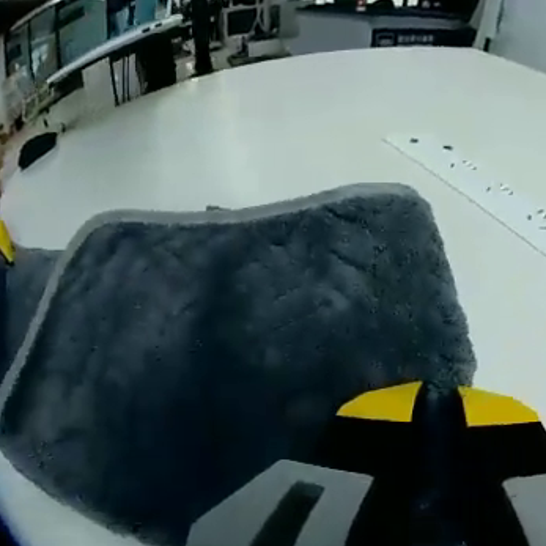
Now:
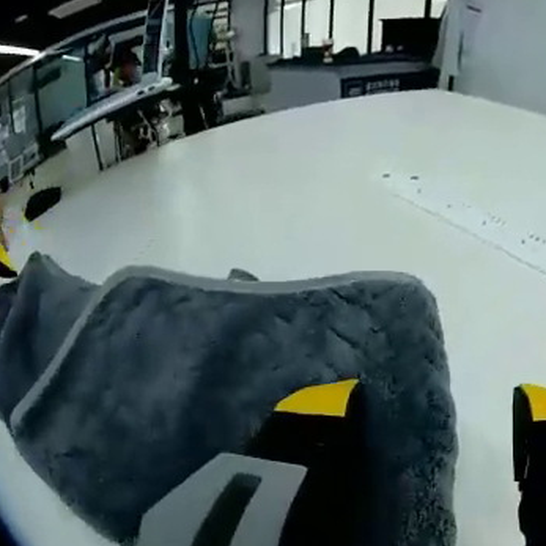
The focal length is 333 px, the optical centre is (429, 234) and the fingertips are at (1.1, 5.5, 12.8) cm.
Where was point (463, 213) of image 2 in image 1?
[502, 200]
